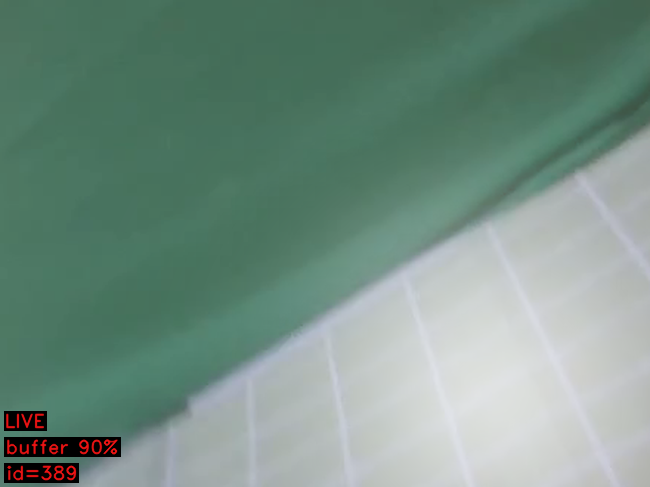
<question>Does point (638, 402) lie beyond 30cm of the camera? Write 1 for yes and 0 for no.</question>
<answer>1</answer>
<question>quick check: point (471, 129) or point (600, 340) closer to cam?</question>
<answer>Point (600, 340)</answer>
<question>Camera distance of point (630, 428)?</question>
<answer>Around 47.1cm</answer>
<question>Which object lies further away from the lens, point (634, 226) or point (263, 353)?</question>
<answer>Point (263, 353)</answer>
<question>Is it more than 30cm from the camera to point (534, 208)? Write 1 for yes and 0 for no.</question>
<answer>1</answer>
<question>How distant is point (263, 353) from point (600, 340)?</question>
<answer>Around 21.5cm</answer>
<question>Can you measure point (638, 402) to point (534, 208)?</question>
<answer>Around 18.2cm</answer>
